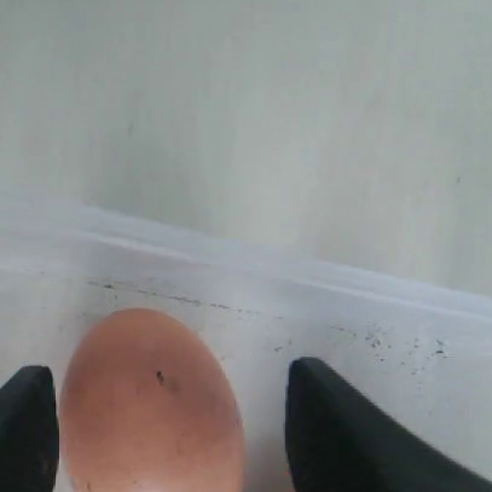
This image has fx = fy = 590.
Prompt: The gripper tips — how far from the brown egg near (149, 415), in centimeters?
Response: About 0.5 cm

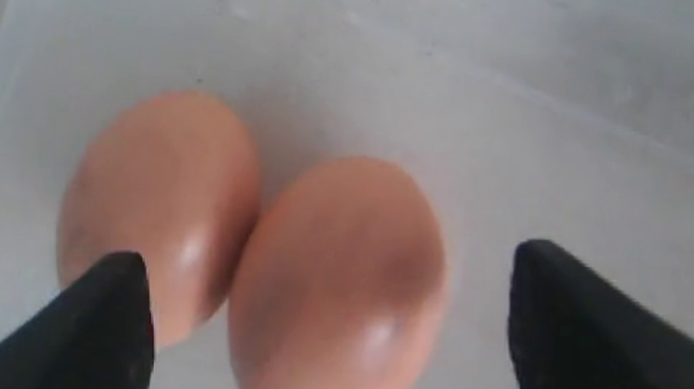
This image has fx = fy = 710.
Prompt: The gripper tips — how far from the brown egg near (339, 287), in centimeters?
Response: About 0.8 cm

